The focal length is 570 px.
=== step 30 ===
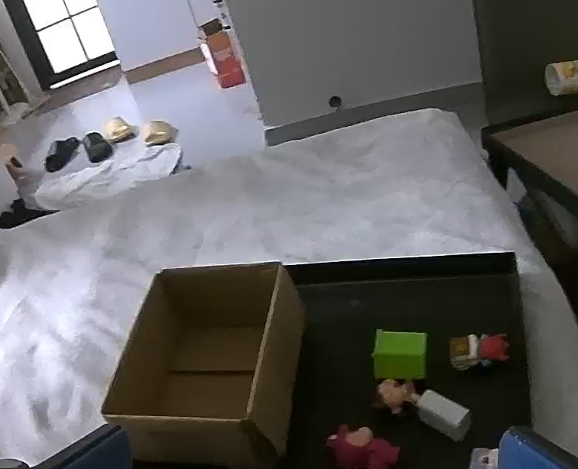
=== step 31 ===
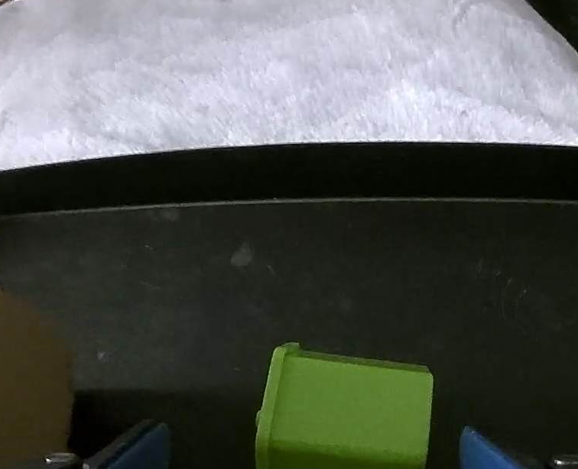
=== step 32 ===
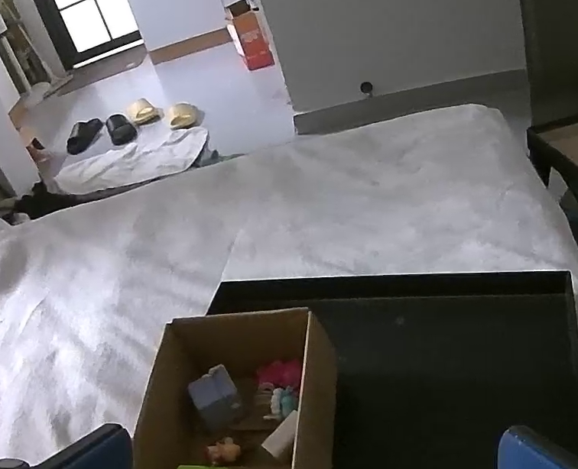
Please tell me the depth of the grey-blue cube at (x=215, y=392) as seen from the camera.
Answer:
19.2 in
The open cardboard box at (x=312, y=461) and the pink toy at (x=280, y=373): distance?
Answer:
4.5 in
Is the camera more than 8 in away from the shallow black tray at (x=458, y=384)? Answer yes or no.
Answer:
Yes
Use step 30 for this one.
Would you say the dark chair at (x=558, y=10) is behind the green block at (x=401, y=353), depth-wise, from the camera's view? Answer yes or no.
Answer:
Yes
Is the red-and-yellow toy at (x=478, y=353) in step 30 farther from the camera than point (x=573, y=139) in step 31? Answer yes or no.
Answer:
Yes
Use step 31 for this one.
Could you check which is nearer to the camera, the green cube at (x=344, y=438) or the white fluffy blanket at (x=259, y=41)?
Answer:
The green cube
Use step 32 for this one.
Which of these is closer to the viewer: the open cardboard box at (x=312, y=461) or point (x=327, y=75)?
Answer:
The open cardboard box at (x=312, y=461)
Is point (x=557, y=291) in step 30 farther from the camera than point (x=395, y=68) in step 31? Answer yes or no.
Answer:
Yes
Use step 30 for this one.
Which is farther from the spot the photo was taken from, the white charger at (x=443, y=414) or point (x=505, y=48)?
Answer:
Point (x=505, y=48)
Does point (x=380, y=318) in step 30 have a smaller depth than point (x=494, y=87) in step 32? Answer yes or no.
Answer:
Yes
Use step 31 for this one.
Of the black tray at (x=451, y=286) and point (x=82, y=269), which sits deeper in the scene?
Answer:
Point (x=82, y=269)
